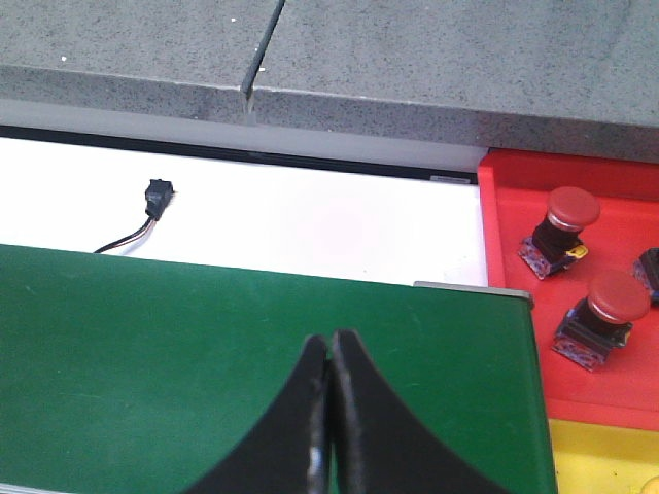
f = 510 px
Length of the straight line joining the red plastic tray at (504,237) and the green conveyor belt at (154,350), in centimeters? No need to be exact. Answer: about 31 cm
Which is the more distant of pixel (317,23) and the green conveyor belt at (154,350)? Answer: pixel (317,23)
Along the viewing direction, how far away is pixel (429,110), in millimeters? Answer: about 426 mm
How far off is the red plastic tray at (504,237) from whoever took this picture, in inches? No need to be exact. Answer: about 18 in
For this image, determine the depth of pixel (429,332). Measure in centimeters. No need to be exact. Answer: about 32 cm
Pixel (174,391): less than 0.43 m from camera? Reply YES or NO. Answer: YES
